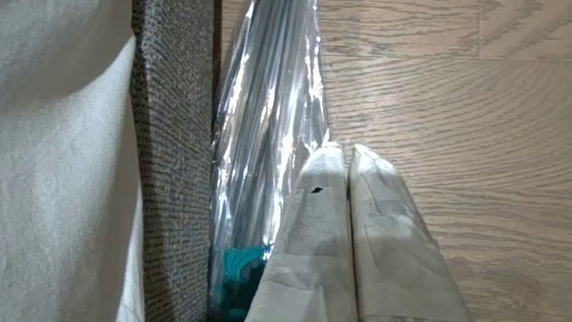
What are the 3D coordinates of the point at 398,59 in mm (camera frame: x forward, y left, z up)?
(610, -116, 104)

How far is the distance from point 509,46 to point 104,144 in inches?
19.65

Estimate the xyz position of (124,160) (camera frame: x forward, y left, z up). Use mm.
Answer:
(252, 69, 0)

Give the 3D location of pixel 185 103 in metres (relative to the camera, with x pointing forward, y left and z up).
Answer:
(0.382, 0.065, 0.037)

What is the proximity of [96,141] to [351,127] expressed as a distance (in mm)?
415

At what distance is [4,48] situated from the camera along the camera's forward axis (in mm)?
165

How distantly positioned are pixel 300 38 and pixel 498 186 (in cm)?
25.2

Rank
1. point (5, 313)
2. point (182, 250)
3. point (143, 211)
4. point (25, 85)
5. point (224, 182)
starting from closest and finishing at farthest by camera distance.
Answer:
point (5, 313) → point (25, 85) → point (143, 211) → point (182, 250) → point (224, 182)

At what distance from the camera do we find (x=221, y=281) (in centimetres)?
51.7

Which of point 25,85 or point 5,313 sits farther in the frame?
point 25,85

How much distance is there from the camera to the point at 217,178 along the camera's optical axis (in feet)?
1.794

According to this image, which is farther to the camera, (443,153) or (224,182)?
(443,153)

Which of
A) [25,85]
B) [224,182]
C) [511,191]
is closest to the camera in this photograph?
[25,85]

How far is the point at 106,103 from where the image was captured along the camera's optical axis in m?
0.232

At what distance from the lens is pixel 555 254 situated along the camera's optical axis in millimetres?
588

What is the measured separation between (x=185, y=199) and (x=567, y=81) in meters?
0.433

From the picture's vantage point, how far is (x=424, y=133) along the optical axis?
0.603 meters

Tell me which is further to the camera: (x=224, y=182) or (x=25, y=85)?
(x=224, y=182)

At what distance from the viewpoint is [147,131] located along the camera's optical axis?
297 millimetres

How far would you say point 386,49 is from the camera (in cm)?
61.1

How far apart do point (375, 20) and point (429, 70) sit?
0.250 ft

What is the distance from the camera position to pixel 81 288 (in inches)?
7.42

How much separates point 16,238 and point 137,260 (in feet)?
0.326
